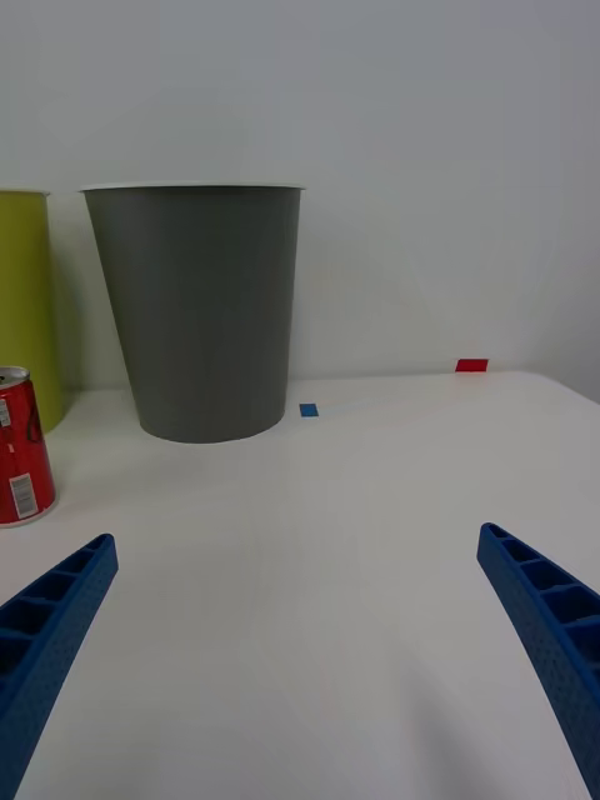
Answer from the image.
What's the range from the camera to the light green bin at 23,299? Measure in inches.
17.3in
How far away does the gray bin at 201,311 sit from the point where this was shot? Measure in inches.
16.4in
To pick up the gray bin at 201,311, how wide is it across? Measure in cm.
16.8cm
